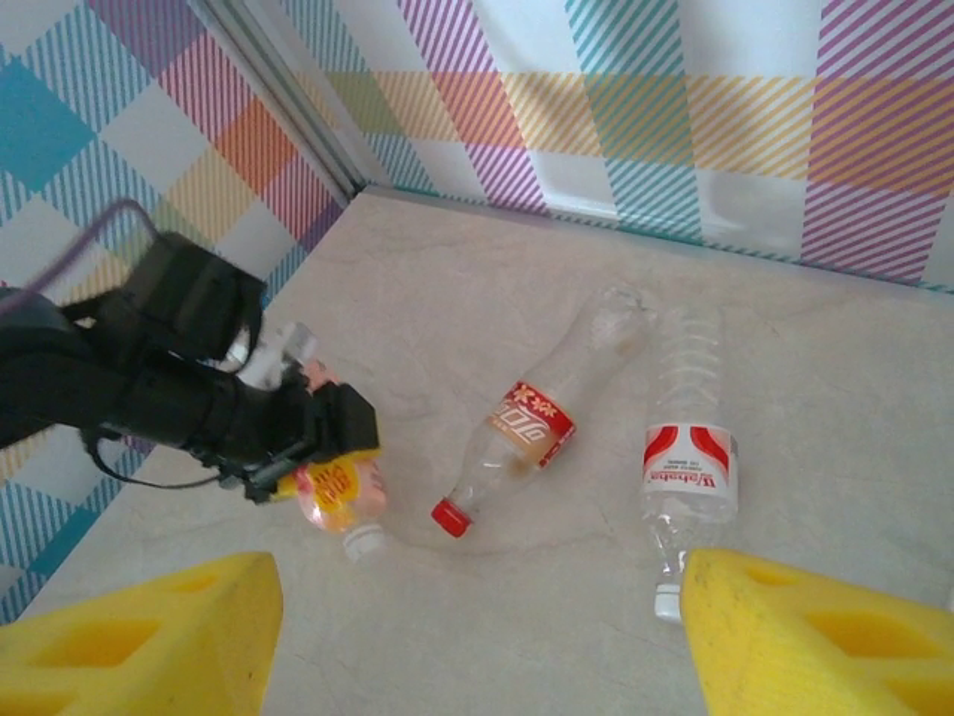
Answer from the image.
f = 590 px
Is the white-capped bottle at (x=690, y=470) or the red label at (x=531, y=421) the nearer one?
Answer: The nearer one is the white-capped bottle.
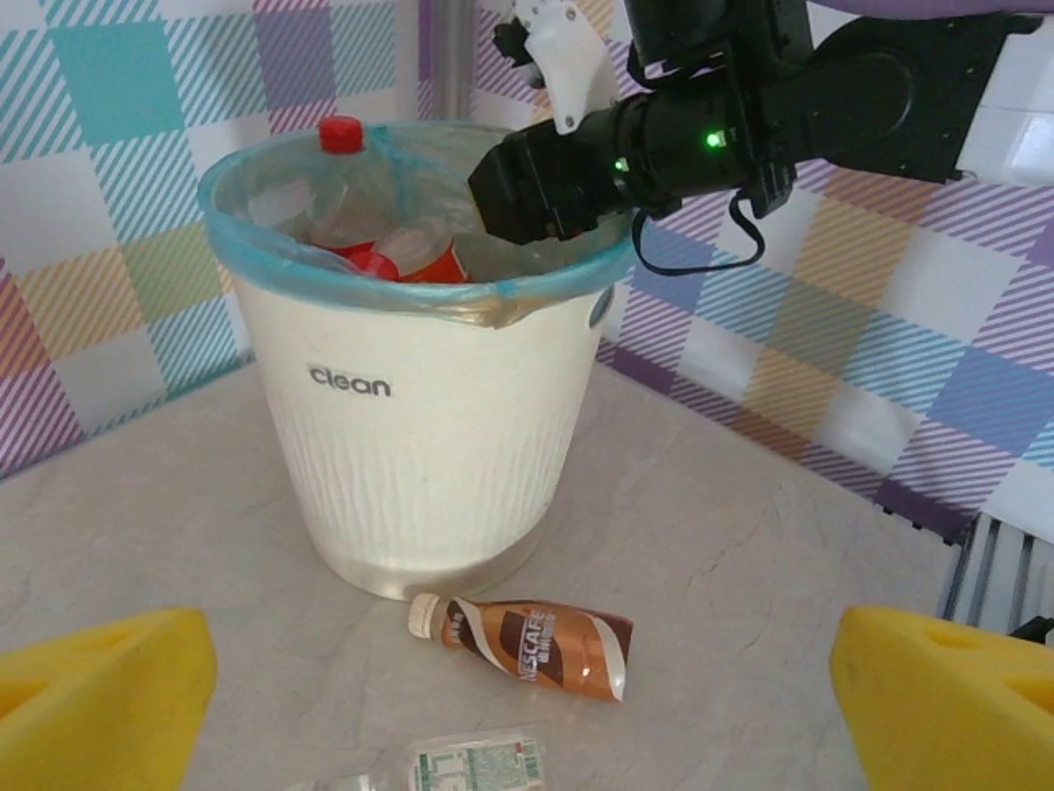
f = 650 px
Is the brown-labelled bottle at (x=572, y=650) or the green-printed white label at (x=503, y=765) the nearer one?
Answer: The nearer one is the green-printed white label.
